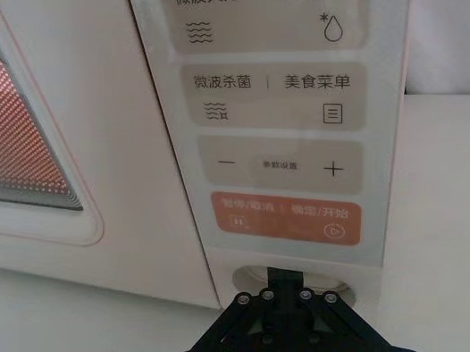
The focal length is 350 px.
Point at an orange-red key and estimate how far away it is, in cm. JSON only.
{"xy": [284, 219], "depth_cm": 13.7}
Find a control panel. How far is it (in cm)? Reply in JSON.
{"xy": [275, 102], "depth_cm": 11.0}
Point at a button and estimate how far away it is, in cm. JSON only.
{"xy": [289, 289], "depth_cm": 14.4}
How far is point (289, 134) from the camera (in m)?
0.12
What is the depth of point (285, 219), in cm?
13.7
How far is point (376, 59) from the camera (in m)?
0.10
